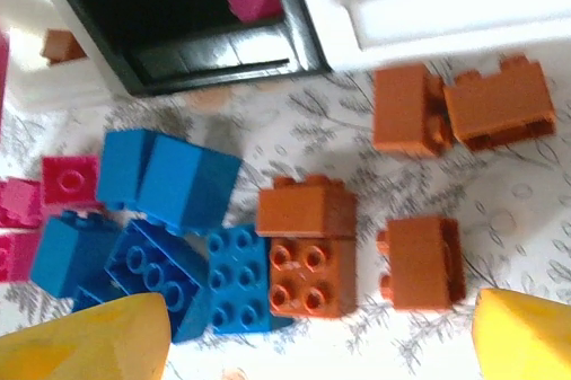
Which way should the camera pan to bring the blue brick at (x=189, y=183) to the middle of the frame: right or left?
left
Someone meant to say 'the left one' of the blue brick at (x=189, y=183) and the brown lego at (x=421, y=247), as the camera sees them, but said 'the right one' by mistake. Which did they intend, the blue brick at (x=189, y=183) or the brown lego at (x=421, y=247)?
the blue brick
Pulling a string tight with the brown lego at (x=421, y=247) as the anchor and the orange brick at (x=310, y=270) as the far end, which way does it stretch in the image, left or right?
left
